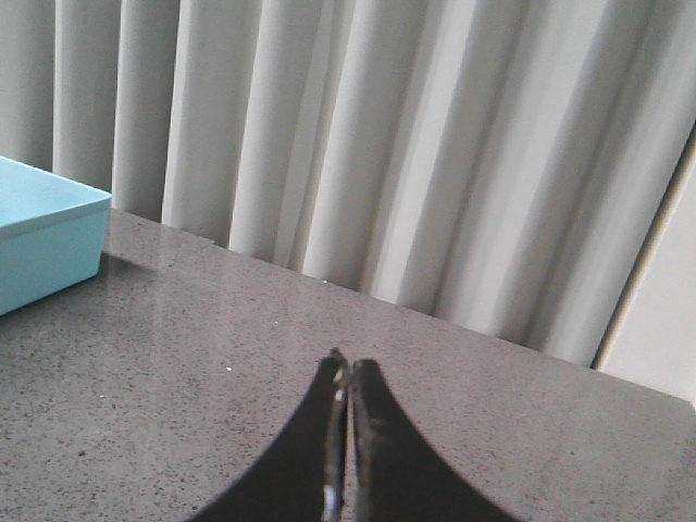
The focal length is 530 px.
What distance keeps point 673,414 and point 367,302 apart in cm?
39.0

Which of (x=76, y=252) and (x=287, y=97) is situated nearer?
(x=76, y=252)

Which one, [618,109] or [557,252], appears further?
[557,252]

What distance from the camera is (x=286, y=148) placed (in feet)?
2.470

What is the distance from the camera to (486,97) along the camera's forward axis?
2.171ft

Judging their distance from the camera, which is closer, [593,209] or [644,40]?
[644,40]

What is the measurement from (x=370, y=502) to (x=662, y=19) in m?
0.692

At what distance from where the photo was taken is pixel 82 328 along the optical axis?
1.791 ft

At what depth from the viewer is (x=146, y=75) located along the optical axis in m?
0.779

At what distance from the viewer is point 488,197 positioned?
27.58 inches

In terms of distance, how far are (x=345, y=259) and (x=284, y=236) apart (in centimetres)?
10.4

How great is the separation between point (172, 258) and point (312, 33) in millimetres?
358

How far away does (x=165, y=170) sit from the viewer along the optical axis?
33.26 inches

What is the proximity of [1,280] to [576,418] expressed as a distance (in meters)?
0.604

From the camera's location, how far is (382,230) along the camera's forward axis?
750 millimetres

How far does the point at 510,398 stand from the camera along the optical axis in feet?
1.941

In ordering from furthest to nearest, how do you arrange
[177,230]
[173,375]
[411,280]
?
[177,230] → [411,280] → [173,375]

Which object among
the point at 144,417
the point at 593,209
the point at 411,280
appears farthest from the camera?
the point at 411,280

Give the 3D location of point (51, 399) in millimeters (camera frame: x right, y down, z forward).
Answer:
(-250, 125, 447)

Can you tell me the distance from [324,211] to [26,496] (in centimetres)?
47.4

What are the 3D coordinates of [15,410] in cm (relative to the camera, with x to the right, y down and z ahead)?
(-26.8, 12.8, 42.7)

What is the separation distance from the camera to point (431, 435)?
1.659ft

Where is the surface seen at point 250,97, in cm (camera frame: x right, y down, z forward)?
(-13.9, -20.9, 73.1)
